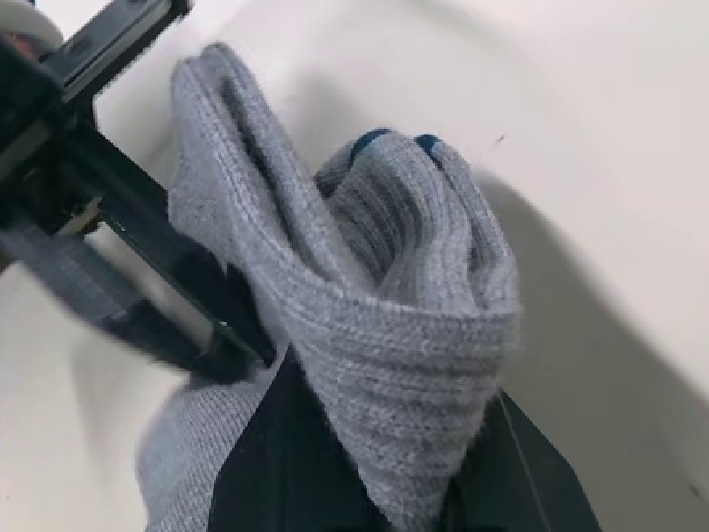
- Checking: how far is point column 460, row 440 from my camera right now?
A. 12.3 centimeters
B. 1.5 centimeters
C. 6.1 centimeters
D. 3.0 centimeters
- C.
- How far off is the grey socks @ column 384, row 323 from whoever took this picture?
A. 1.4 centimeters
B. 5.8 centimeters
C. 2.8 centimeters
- B.
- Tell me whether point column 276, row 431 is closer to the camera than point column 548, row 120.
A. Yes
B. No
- A.
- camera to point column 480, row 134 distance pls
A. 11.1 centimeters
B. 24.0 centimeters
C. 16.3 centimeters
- C.
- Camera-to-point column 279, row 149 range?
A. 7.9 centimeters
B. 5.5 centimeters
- A.
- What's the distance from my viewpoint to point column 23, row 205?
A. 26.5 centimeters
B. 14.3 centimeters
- B.
